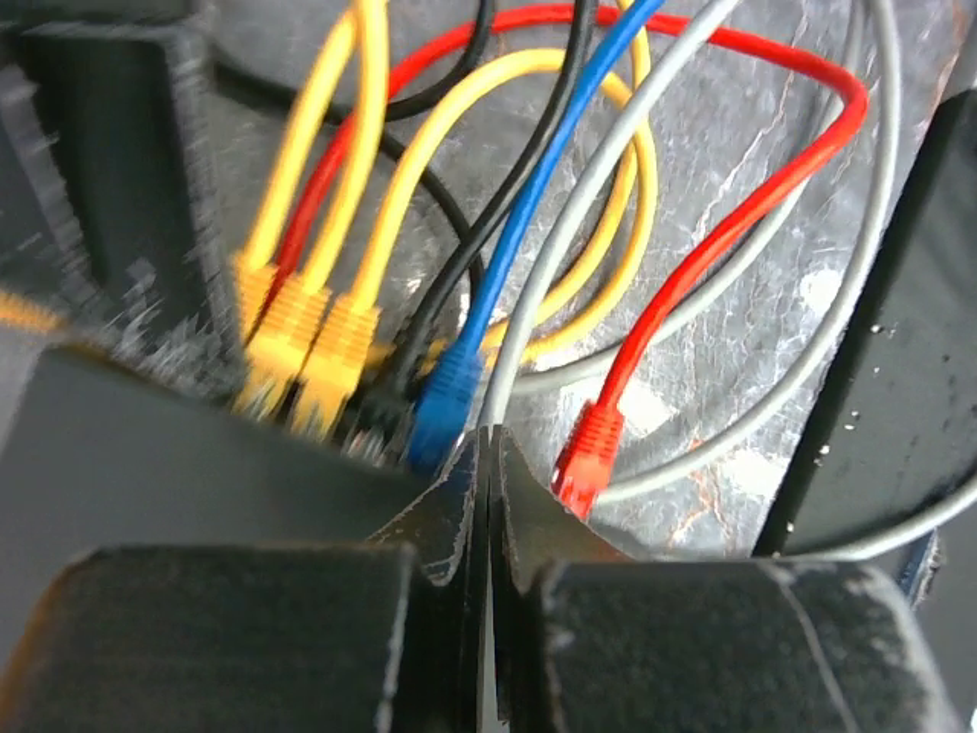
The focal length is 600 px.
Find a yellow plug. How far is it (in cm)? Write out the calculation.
Position in the image: (338, 359)
Opposite edges: (305, 432), (361, 306)
Span in the image = √((361 - 305)² + (432 - 306)²) = 138 px
Physical span ≈ 3.3 cm
Distance = focal length × physical span / span in the image = 600 × 3.3 / 138 = 14.3 cm
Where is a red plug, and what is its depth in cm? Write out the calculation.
Position in the image: (585, 464)
Opposite edges: (566, 447), (611, 469)
Span in the image = √((611 - 566)² + (469 - 447)²) = 50 px
Physical span ≈ 1.4 cm
Distance = focal length × physical span / span in the image = 600 × 1.4 / 50 = 16.8 cm
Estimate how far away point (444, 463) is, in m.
0.145
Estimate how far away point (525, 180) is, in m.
0.153
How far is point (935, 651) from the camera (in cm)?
23.5
